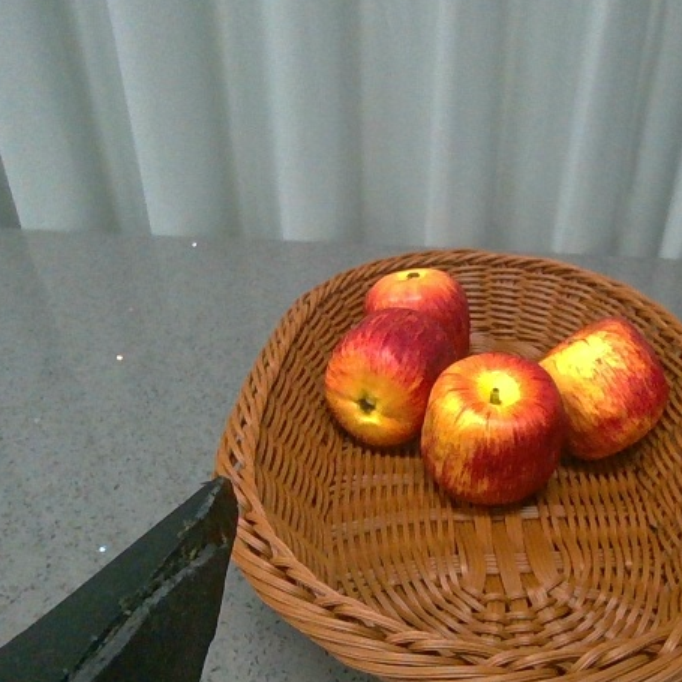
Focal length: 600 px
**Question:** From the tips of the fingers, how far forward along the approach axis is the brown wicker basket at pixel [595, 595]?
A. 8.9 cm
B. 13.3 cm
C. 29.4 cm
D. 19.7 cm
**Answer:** A. 8.9 cm

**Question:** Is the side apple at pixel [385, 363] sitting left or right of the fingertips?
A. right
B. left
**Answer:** B. left

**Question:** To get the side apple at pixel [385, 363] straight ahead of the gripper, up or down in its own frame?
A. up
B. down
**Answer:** B. down

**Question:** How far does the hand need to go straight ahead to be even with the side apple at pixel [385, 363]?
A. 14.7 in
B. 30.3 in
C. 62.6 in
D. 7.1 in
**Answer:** D. 7.1 in

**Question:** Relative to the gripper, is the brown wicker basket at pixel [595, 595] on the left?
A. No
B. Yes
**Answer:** A. No

